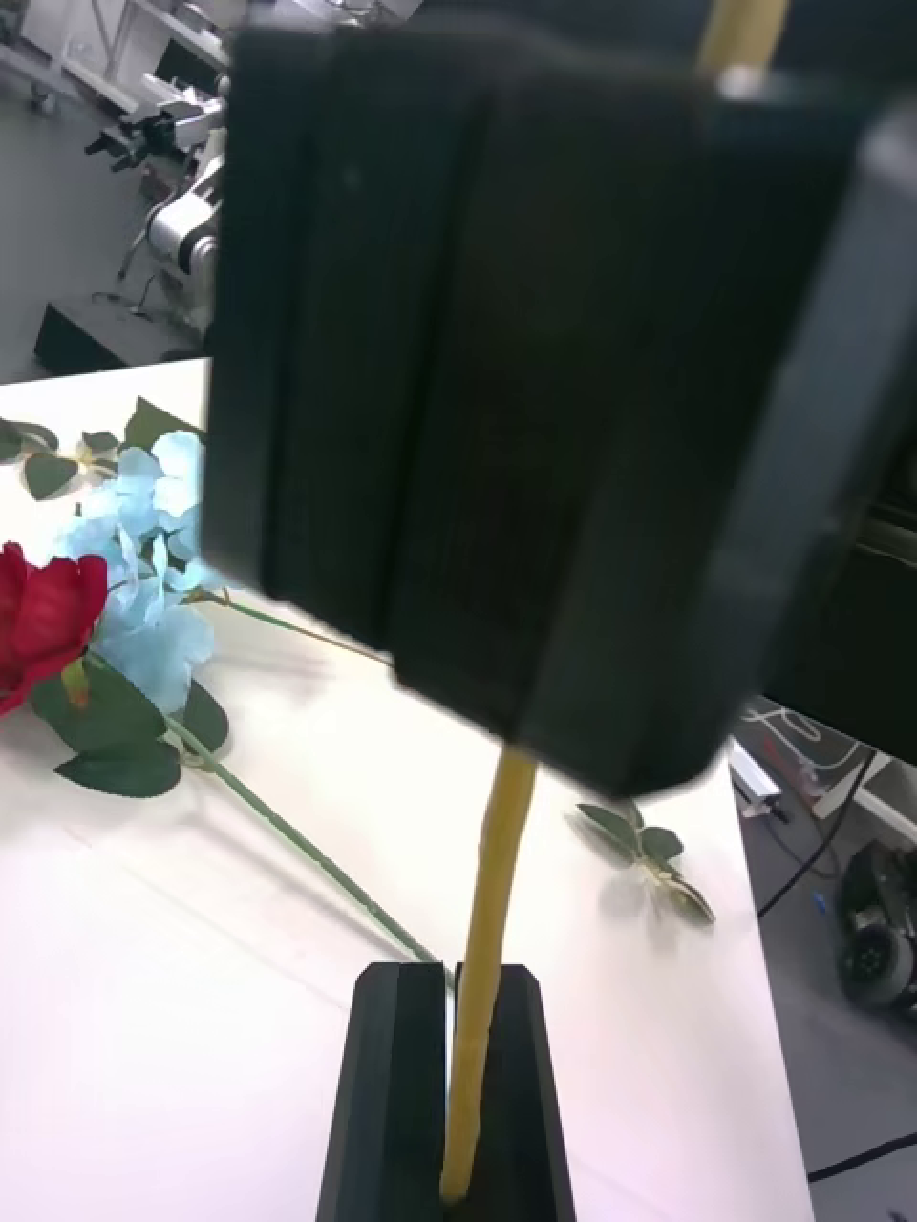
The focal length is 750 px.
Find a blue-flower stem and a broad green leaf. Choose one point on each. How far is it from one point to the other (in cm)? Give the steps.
Blue-flower stem: pixel (186, 736), depth ~ 37.5 cm
Broad green leaf: pixel (128, 770), depth ~ 36.7 cm
Gap in the image plane ~ 3.0 cm
Depth gap = 37.5 - 36.7 = 0.8 cm
Distance = sqrt(gap in the image plane**2 + depth gap**2) = sqrt(3.0**2 + 0.8**2) = 3.1 cm
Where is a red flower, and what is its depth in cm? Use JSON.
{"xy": [46, 621], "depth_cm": 32.3}
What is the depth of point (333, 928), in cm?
36.6
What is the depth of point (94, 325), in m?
2.185
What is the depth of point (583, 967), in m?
0.435
